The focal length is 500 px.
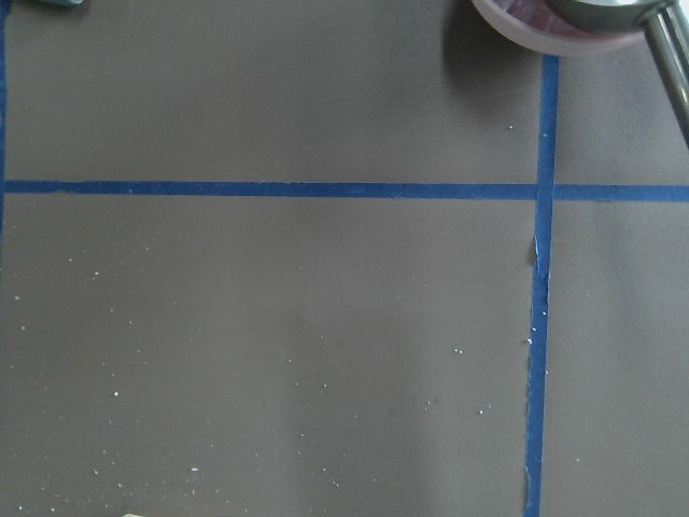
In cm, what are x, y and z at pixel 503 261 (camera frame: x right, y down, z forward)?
(10.1, 0.3, 32.0)

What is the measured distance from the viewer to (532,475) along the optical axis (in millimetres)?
318

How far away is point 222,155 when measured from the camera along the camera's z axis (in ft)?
1.153

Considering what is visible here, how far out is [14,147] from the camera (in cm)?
38.0

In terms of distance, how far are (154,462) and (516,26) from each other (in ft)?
1.209

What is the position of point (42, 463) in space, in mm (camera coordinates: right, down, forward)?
(-231, 158, 378)

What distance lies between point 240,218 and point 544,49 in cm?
21.6

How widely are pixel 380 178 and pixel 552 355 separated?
0.159 m

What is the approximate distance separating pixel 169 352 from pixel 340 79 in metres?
0.228

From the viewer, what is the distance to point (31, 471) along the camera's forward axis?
379mm

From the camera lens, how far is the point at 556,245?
31.5 cm

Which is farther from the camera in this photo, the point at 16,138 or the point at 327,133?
the point at 16,138

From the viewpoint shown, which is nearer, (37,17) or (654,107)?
(654,107)

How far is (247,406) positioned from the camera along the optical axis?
35.0cm

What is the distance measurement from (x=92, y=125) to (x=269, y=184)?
0.475 ft

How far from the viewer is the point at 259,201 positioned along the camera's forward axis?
347 mm

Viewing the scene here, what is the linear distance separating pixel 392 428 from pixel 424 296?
9.1 cm

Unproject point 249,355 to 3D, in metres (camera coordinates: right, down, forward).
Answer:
(-0.068, 0.070, 0.350)

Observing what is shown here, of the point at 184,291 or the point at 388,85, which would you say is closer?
the point at 388,85

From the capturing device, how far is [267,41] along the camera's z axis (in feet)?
1.132

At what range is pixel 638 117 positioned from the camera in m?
0.306
